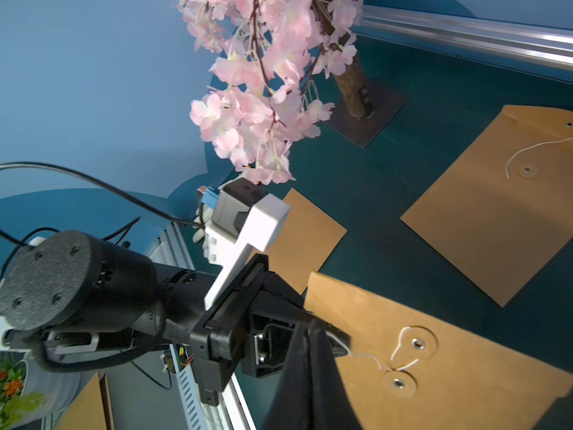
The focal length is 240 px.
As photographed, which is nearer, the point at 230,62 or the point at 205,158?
the point at 230,62

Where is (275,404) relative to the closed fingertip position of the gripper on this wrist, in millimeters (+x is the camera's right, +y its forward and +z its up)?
(-11, -34, 1)

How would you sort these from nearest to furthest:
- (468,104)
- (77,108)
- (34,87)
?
(468,104) < (34,87) < (77,108)

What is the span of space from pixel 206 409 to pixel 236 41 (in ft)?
1.859

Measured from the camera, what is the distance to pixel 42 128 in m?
0.495

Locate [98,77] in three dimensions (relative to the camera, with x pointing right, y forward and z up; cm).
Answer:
(-37.0, 49.3, 25.4)

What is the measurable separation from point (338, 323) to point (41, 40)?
2.051 ft

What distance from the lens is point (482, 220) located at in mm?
342

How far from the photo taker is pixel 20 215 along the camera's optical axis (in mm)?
571

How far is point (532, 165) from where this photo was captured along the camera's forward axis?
1.078 ft

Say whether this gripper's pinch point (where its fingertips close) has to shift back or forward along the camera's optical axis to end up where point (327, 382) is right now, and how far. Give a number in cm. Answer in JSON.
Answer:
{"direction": "back", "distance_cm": 3.0}

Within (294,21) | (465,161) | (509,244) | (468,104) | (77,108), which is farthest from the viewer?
(77,108)

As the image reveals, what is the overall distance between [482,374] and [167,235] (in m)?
0.785

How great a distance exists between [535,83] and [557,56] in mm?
60

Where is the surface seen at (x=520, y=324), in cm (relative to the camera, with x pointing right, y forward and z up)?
(29.3, 28.7, -12.7)

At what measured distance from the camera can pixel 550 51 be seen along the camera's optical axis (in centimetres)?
31.3

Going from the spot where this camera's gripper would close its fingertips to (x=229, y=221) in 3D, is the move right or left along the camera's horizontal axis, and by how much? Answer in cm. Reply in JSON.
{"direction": "left", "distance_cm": 4.6}

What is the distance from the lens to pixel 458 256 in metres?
0.344

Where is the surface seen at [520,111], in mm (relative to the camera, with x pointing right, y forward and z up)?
(381, 353, 155)

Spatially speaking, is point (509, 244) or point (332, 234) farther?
point (332, 234)

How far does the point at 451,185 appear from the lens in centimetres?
38.1

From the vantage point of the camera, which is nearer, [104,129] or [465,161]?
[465,161]

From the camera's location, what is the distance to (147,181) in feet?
2.162

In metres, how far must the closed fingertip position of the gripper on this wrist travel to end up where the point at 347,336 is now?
0.102

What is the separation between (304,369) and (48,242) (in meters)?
0.188

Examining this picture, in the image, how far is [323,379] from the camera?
69 mm

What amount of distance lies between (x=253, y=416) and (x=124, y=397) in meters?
0.370
